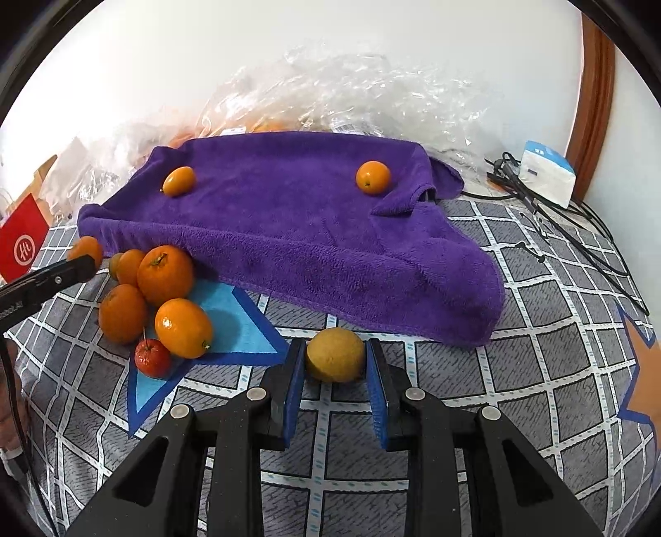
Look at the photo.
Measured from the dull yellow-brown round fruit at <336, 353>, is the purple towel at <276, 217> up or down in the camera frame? up
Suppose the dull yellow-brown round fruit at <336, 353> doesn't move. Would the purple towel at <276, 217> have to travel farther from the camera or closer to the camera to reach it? closer
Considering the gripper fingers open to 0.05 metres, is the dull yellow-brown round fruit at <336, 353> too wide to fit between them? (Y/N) N
